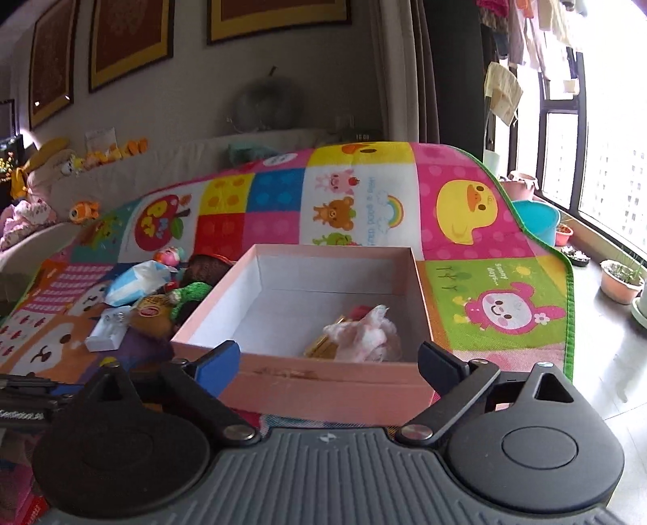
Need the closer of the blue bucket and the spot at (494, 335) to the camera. the spot at (494, 335)
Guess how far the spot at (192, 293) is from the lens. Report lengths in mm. 301 millimetres
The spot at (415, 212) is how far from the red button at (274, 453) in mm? not found
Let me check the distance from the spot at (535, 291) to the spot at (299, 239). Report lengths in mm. 374 millimetres
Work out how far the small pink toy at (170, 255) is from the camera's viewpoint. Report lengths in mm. 456 millimetres
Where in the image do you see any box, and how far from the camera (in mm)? (324, 380), 194 millimetres
